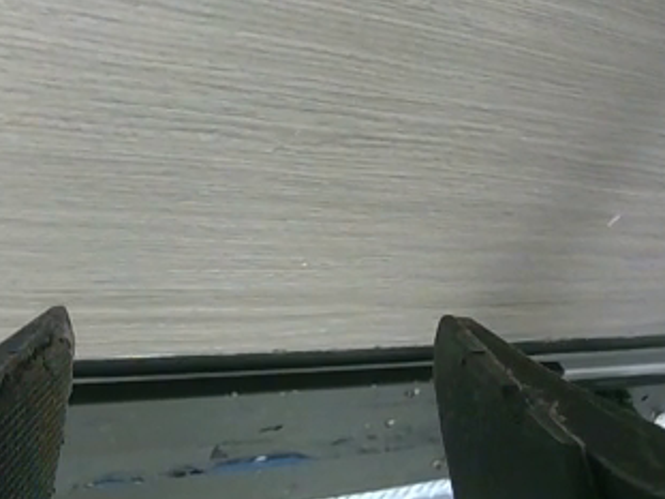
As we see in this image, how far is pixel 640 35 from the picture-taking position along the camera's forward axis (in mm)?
374

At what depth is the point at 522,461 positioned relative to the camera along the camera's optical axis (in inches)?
4.01

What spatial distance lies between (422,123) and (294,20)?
85mm

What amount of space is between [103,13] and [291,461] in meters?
0.314

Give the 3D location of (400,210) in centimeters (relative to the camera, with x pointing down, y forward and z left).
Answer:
(-1.8, 38.3, -3.0)

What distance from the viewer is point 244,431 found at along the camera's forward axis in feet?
1.472

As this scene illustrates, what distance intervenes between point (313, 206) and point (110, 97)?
10.9 centimetres

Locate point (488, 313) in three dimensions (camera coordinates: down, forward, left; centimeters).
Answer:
(3.6, 48.2, -8.7)

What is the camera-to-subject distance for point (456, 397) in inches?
5.26

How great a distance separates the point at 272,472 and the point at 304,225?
0.189 meters

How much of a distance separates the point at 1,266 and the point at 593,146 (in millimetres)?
280

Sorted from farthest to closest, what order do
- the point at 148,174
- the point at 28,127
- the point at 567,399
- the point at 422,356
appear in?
1. the point at 422,356
2. the point at 148,174
3. the point at 28,127
4. the point at 567,399

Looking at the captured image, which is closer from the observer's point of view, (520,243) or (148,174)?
(148,174)

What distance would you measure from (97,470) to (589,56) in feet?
0.985

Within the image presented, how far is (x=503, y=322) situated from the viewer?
0.496 m

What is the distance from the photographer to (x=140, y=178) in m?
0.302

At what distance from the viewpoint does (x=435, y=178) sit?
0.378m

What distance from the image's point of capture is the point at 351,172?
0.350 metres

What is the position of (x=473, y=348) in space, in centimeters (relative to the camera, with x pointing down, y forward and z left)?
(1.4, 12.6, -2.1)

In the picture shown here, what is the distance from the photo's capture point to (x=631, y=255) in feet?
1.678

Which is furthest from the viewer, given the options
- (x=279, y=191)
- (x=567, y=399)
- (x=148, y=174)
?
(x=279, y=191)

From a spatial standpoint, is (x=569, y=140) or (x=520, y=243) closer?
(x=569, y=140)

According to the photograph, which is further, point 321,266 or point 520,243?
point 520,243
